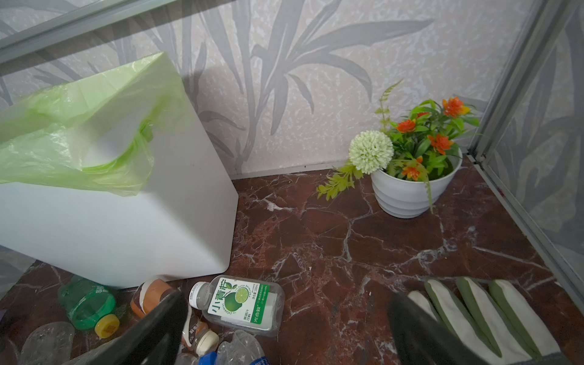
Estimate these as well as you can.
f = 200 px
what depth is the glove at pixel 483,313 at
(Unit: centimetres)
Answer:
26.7 cm
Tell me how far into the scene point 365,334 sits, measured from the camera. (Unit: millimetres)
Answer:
294 mm
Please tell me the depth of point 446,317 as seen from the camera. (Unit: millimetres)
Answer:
274 mm
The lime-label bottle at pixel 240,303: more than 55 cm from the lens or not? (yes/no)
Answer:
no
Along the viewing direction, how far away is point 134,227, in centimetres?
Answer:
28.0 cm
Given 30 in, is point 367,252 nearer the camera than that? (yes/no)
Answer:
yes
